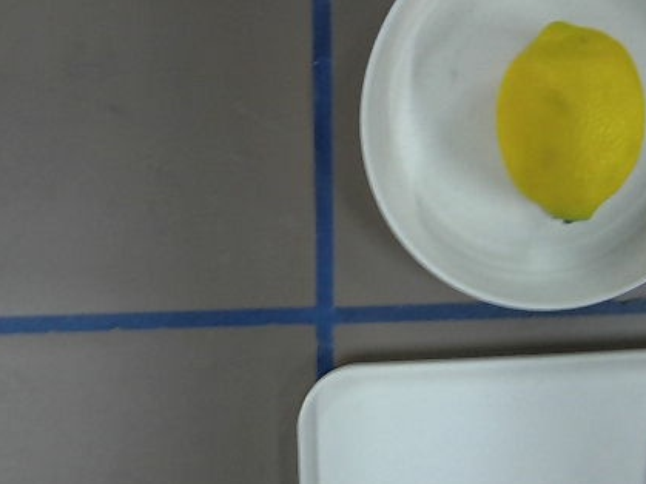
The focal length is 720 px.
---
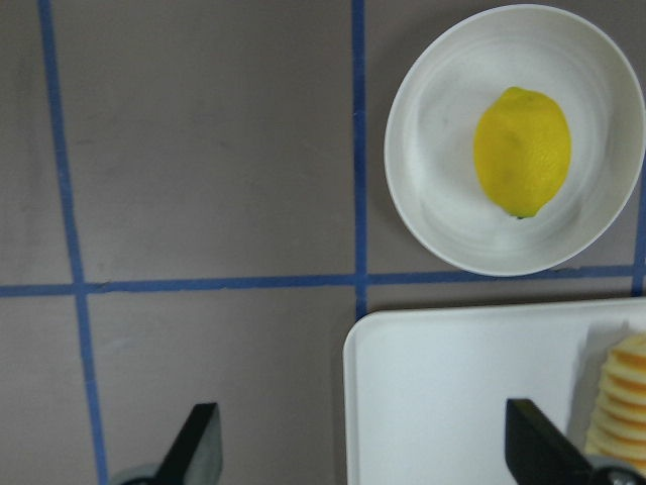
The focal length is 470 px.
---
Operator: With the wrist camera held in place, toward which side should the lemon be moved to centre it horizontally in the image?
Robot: left
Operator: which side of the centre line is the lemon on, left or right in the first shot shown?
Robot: right
